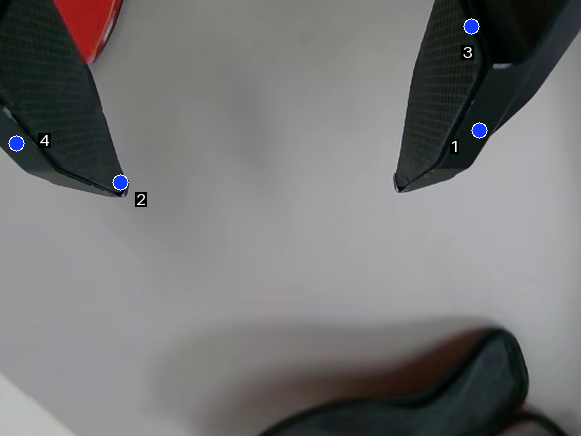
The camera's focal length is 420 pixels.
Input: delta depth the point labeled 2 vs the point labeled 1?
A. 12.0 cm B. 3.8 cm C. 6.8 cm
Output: B
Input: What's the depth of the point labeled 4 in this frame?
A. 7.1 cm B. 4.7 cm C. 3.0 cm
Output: A
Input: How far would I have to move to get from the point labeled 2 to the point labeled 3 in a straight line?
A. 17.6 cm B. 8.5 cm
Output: B
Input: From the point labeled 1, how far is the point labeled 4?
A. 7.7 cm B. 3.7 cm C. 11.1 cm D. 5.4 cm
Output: A
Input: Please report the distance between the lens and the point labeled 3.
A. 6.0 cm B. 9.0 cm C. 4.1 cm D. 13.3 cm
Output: A
